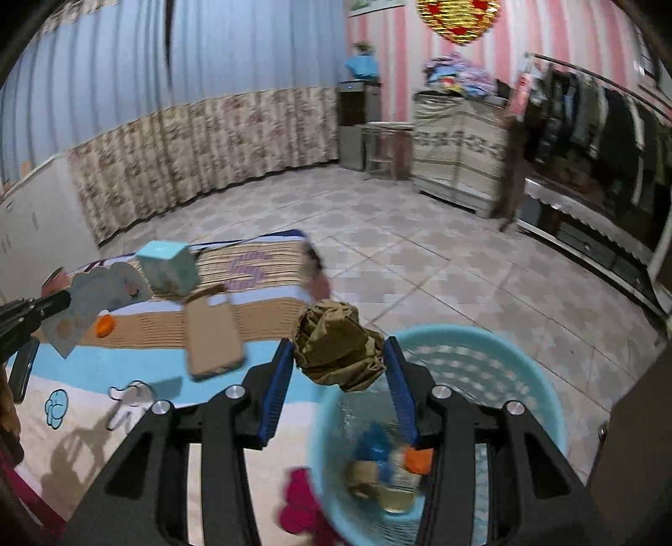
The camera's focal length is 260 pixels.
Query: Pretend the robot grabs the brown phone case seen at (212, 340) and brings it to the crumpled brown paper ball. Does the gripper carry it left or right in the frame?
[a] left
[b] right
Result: b
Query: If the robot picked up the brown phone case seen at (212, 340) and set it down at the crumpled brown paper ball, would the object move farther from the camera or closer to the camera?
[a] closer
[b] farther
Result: a
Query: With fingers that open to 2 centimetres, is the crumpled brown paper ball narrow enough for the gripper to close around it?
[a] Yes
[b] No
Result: b
